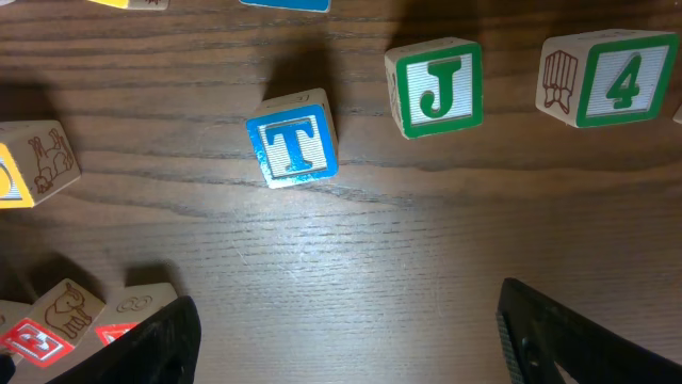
- How far into the scene is the small wooden cube seen at (290, 124), counting from the camera? Tell me briefly.
- 129 millimeters.
- How far does the yellow cube seen at (38, 165) sit from the gripper fingertips? Answer in a sentence.
- I'd put it at 146 millimeters.
- My hand camera: how far up or down to the small wooden cube seen at (290, 124) from my aim? Tell me briefly.
- Roughly 40 millimeters up.
- Lateral offset direction of the small wooden cube seen at (290, 124) relative to the TCP: left or right? Tell me briefly.
- Left.
